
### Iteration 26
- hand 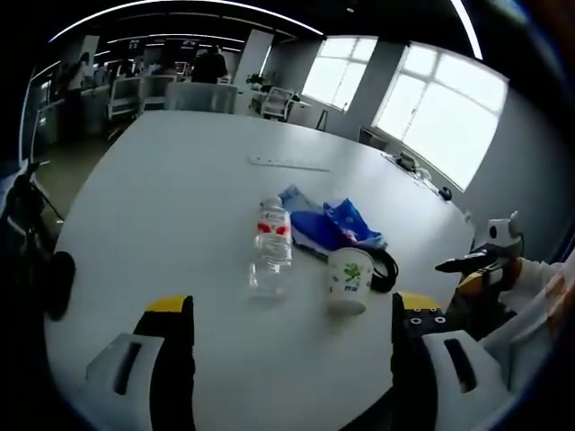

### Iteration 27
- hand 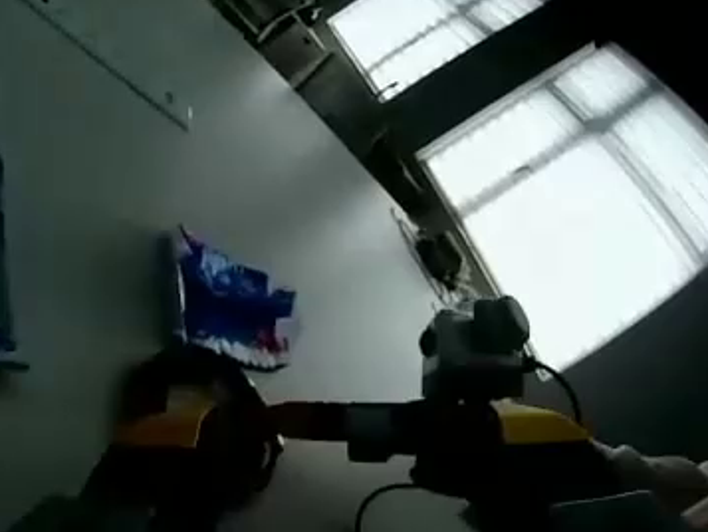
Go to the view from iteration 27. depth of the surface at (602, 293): 2.027 meters
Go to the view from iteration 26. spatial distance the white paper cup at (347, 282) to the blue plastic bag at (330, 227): 0.151 meters
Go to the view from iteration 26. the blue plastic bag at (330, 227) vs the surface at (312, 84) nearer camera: the blue plastic bag at (330, 227)
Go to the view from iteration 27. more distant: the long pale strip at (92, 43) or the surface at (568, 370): the surface at (568, 370)
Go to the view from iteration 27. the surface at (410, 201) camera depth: 2.550 meters
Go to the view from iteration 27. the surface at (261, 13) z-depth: 2.774 meters
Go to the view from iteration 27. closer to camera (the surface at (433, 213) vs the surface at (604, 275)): the surface at (604, 275)
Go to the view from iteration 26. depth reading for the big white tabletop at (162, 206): 0.277 meters
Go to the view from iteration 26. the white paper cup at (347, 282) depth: 0.224 meters
